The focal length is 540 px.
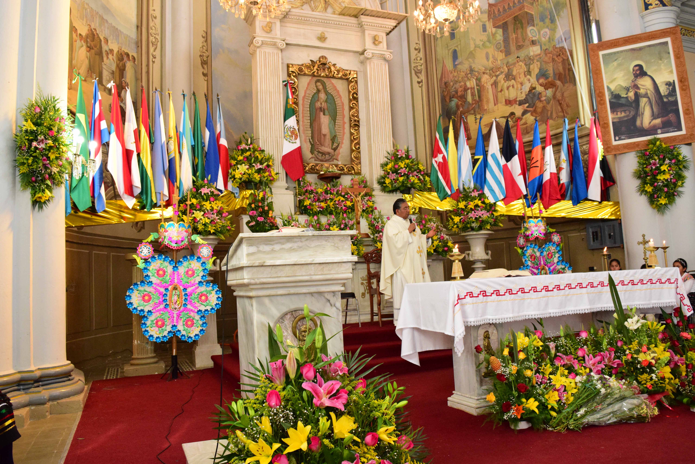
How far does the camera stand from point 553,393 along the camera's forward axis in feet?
13.1

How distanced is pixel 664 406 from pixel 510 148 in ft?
20.2

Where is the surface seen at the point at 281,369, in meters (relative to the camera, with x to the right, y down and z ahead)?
(-0.31, 0.64, 2.49)

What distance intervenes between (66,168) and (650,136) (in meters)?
8.42

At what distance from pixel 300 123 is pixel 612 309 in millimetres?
6480

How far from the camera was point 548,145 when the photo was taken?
9.64 m

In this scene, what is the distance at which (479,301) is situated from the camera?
4492mm

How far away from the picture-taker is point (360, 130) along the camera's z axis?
1031 cm

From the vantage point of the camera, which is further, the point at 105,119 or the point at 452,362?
the point at 105,119

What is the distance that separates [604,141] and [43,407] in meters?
8.68

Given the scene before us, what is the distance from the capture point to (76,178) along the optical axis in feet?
20.4

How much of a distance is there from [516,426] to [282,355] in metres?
2.32

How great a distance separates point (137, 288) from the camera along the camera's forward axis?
21.3 ft

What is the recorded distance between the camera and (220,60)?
11875mm

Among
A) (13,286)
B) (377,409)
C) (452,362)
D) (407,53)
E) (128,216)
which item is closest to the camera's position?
(377,409)

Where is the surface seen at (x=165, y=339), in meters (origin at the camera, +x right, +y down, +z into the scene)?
(-2.23, 1.32, 6.57)

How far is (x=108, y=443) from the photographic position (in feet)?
13.7

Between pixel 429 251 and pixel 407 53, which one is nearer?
pixel 429 251

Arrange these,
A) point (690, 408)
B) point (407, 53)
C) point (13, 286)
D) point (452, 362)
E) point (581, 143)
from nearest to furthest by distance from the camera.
1. point (690, 408)
2. point (13, 286)
3. point (452, 362)
4. point (581, 143)
5. point (407, 53)

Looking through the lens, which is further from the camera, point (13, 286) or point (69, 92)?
point (69, 92)

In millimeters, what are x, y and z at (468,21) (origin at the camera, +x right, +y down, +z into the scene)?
(2773, -4818, 12305)

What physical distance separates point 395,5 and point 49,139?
31.8ft

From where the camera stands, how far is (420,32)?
1299 centimetres
